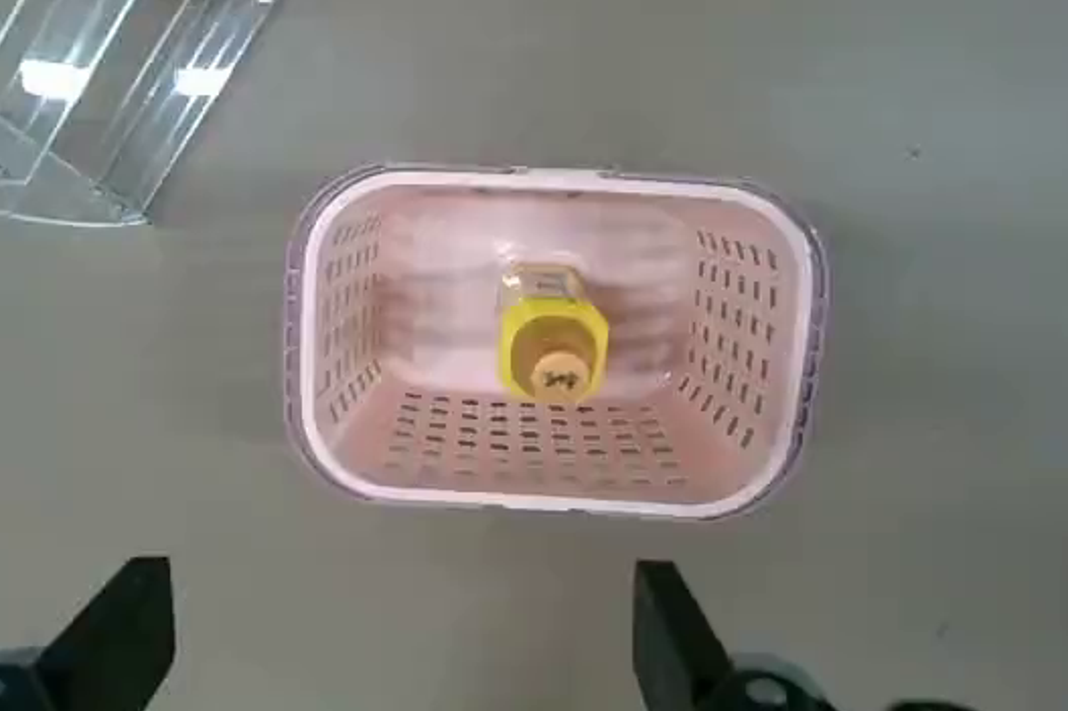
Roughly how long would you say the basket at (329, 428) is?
The estimated length of the basket at (329, 428) is 300 mm.
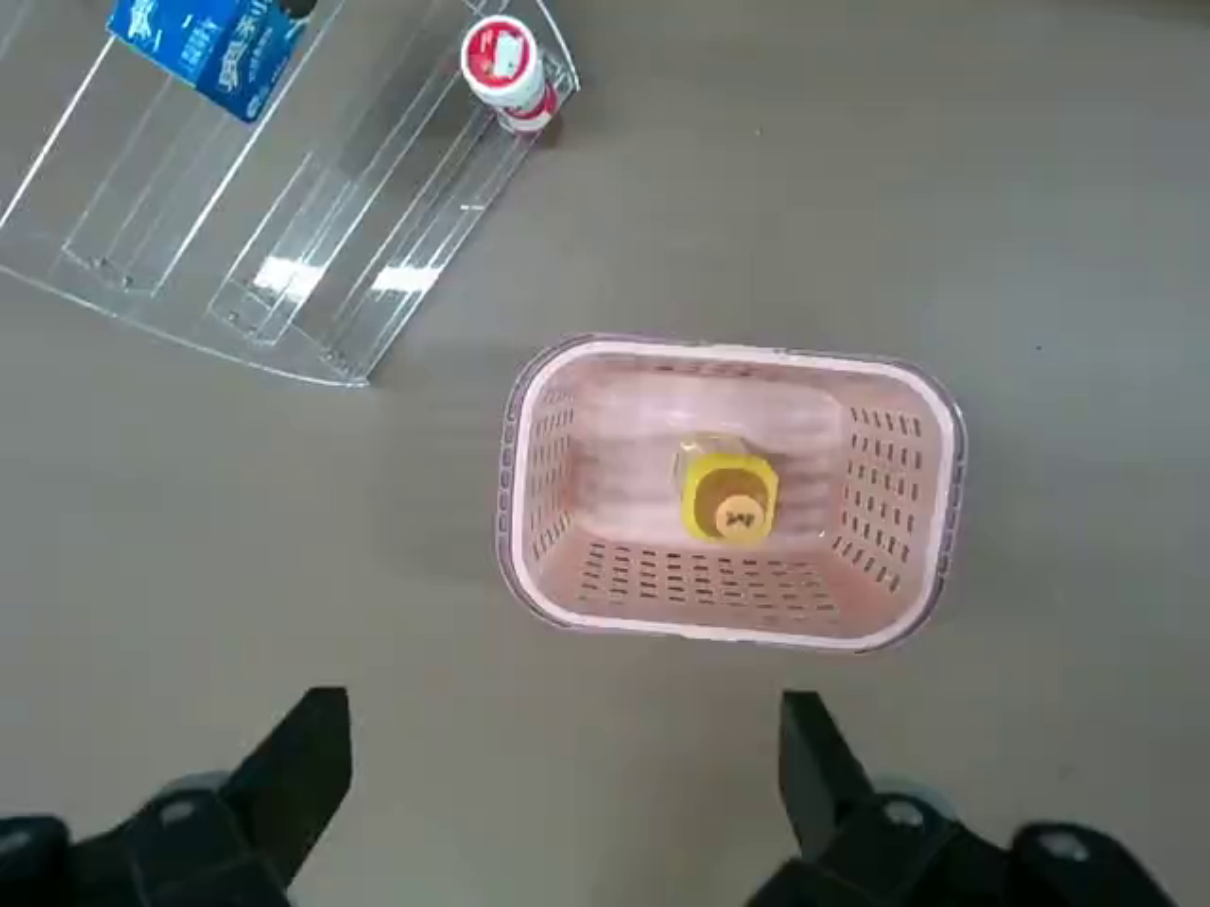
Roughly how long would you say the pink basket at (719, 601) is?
The estimated length of the pink basket at (719, 601) is 300 mm.
